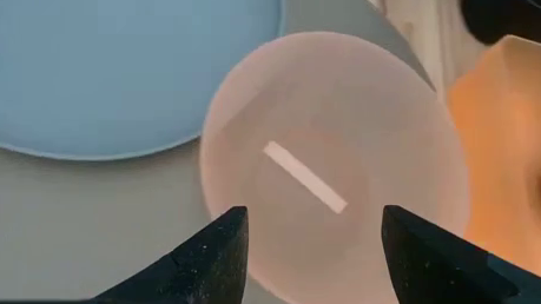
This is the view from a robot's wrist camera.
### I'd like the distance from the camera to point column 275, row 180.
275 millimetres

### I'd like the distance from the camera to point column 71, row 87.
253 millimetres

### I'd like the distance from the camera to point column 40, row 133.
240 millimetres

